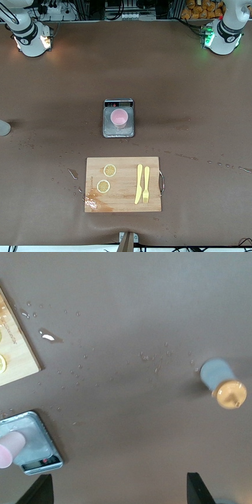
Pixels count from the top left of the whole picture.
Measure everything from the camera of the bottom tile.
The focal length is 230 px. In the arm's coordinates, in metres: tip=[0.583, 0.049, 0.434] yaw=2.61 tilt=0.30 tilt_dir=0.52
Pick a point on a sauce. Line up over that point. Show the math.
Sauce: at (224, 382)
Spot straight below the gripper: (155, 354)
Offset right in the picture ~ 0.138 m
Offset up in the picture ~ -0.021 m
Picture right, in the arm's axes = (cos(yaw), sin(yaw)) = (cos(2.61), sin(2.61)) = (-0.862, 0.507)
Picture up, in the arm's axes = (-sin(yaw), cos(yaw)) = (-0.507, -0.862)
Move = offset right * picture right + offset up * picture up = 0.138 * (-0.862, 0.507) + (-0.021) * (-0.507, -0.862) = (-0.108, 0.088) m
New position = tip + move = (0.583, 0.049) + (-0.108, 0.088) = (0.475, 0.137) m
Distance to move = sqrt((-0.108)**2 + 0.088**2) = 0.139 m
Lined up to begin with (within 0.02 m)? 0.139 >= 0.02, so no
